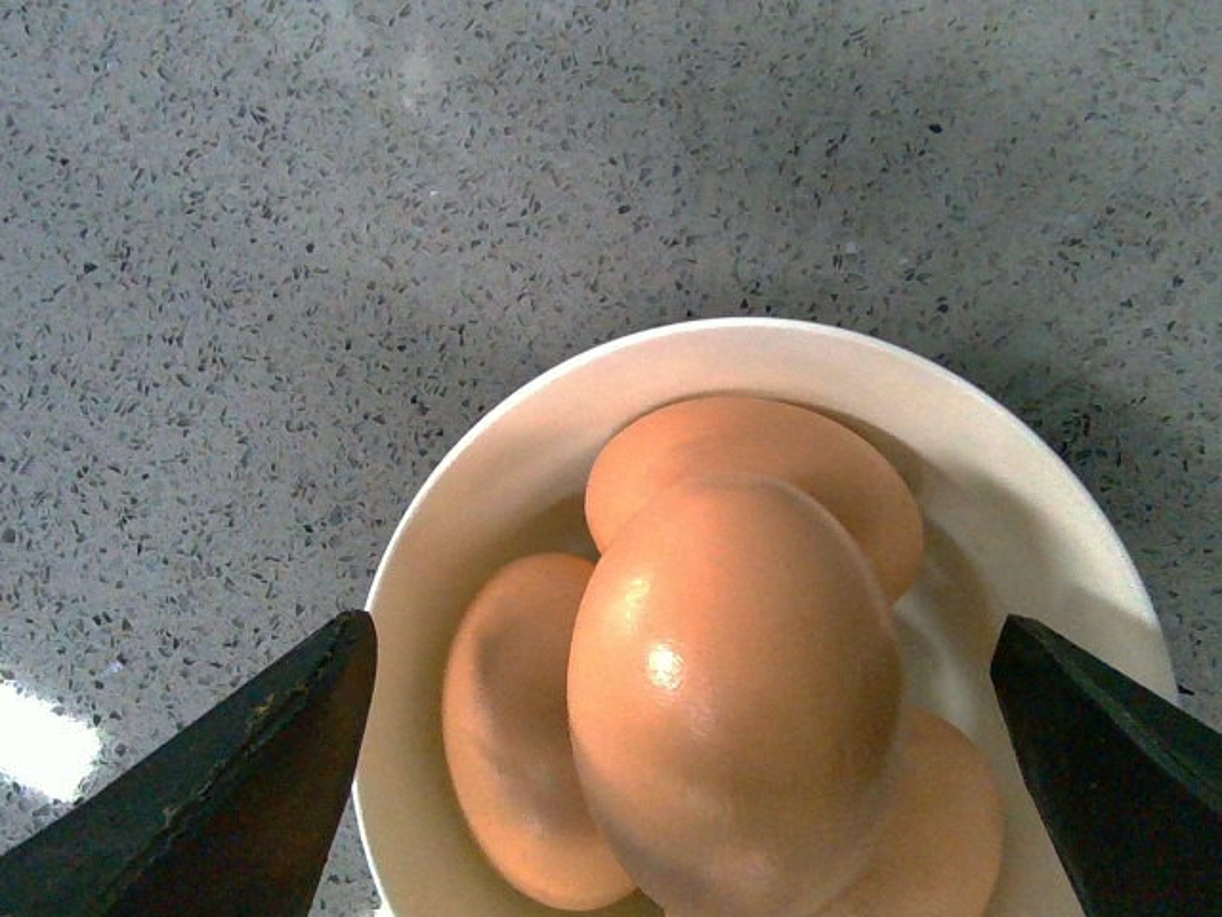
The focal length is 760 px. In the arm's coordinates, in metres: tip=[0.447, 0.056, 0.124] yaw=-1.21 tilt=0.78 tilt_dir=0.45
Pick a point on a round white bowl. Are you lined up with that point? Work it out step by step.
Round white bowl: pixel (480, 461)
Spot straight below the gripper: (671, 638)
Gap right in the image: about -0.030 m
Gap up in the image: about 0.027 m
Image right, in the arm's axes = (cos(yaw), sin(yaw)) = (cos(-1.21), sin(-1.21)) = (0.353, -0.936)
Image up, in the arm's axes = (-sin(yaw), cos(yaw)) = (0.936, 0.353)
Move = gap right * image right + gap up * image up = -0.030 * (0.353, -0.936) + 0.027 * (0.936, 0.353) = (0.015, 0.038) m
Target = tip + move = (0.447, 0.056) + (0.015, 0.038) = (0.462, 0.094) m
Distance to move = sqrt(0.015^2 + 0.038^2) = 0.041 m
Lined up (within 0.02 m)? 0.041 >= 0.02, so no
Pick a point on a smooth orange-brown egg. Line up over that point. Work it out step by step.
Smooth orange-brown egg: pixel (736, 698)
Spot straight below the gripper: (671, 638)
Gap right in the image: about 0.007 m
Gap up in the image: about -0.007 m
Image right, in the arm's axes = (cos(yaw), sin(yaw)) = (cos(-1.21), sin(-1.21)) = (0.353, -0.936)
Image up, in the arm's axes = (-sin(yaw), cos(yaw)) = (0.936, 0.353)
Move = gap right * image right + gap up * image up = 0.007 * (0.353, -0.936) + (-0.007) * (0.936, 0.353) = (-0.004, -0.009) m
Target = tip + move = (0.447, 0.056) + (-0.004, -0.009) = (0.443, 0.047) m
Distance to move = sqrt((-0.004)^2 + (-0.009)^2) = 0.010 m
Already lined up (within 0.02 m)? 0.010 < 0.02, so yes
